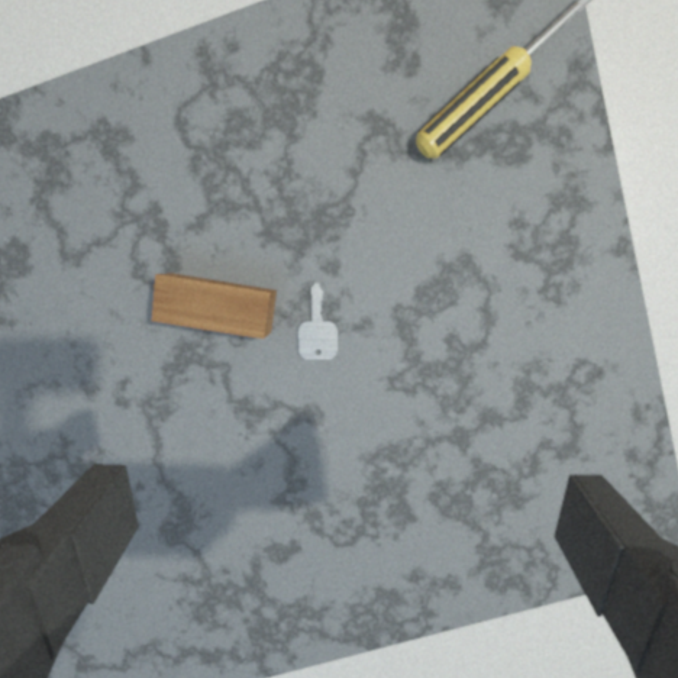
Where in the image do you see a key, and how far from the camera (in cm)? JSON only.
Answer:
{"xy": [317, 332], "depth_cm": 26.8}

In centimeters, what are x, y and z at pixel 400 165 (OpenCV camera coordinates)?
(3.5, -9.9, 25.3)

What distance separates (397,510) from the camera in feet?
0.953

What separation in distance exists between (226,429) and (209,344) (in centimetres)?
5.6

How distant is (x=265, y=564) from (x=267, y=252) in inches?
8.16

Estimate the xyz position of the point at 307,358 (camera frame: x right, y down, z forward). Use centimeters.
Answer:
(-1.9, 1.2, 27.1)

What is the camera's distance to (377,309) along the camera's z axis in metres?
0.268

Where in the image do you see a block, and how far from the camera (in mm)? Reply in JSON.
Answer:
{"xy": [213, 304], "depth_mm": 245}

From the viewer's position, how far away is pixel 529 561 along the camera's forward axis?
295 mm

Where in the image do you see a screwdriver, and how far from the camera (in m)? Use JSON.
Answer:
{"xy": [488, 89], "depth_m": 0.229}

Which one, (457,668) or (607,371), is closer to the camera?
(607,371)

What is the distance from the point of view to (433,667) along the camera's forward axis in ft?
1.024

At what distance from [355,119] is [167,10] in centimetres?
11.7

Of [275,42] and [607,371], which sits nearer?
[275,42]

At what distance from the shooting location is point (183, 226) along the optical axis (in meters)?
0.262

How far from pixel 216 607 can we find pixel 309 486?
11.3 centimetres

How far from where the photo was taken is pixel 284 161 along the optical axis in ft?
0.834

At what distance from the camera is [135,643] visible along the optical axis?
31.3 centimetres

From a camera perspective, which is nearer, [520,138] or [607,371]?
[520,138]

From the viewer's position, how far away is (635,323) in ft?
0.871
